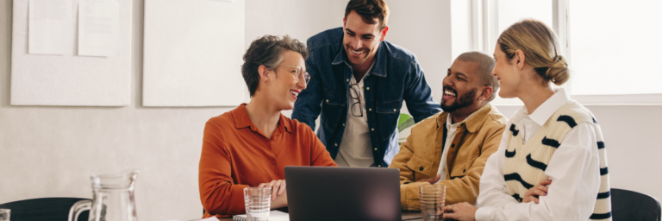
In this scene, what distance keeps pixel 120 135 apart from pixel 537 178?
2.74 m

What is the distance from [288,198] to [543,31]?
0.92 m

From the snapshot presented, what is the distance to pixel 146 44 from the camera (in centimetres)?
314

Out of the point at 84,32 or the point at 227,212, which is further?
the point at 84,32

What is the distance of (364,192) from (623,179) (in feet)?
6.39

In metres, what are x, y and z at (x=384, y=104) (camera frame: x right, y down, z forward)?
(0.29, -0.03, 2.46)

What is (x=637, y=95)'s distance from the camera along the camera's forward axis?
2490mm

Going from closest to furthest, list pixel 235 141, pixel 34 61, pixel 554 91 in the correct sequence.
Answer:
pixel 554 91, pixel 235 141, pixel 34 61

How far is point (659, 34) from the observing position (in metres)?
2.49

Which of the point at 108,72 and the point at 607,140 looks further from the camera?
the point at 108,72

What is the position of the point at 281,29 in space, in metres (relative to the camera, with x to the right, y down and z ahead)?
(-0.40, -0.65, 3.65)

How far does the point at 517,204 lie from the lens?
133cm

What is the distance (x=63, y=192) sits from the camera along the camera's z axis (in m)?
2.98

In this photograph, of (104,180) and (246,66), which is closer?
(104,180)

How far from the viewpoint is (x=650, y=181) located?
2.26 meters

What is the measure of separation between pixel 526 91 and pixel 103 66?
2.68 m

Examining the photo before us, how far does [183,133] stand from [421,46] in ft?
6.42

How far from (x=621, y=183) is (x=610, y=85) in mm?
669

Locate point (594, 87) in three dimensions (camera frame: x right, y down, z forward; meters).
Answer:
(1.64, -0.14, 2.83)

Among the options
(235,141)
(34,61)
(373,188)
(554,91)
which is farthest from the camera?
(34,61)

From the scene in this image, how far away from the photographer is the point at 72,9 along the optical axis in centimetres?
296

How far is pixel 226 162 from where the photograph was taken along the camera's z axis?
1639 millimetres

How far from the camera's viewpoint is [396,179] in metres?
1.08
